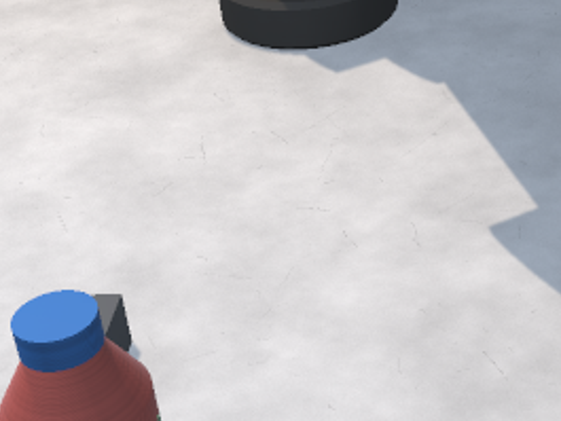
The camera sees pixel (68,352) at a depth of 492 millimetres.
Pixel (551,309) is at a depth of 666 millimetres.
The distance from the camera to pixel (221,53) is 950 millimetres.
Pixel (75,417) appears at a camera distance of 498 millimetres.
